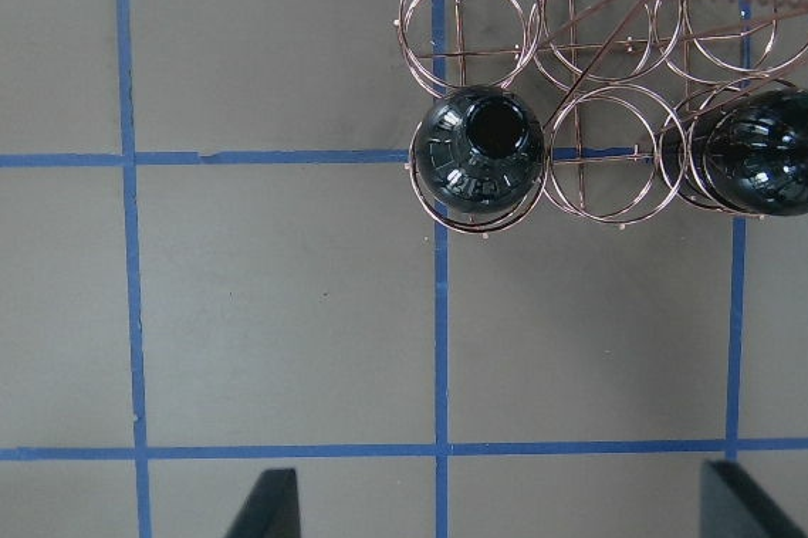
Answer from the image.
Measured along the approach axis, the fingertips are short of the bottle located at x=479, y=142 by 11.2 cm.
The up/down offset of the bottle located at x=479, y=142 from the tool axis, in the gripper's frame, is 8.6 cm up.
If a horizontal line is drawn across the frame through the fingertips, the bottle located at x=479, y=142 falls above it.
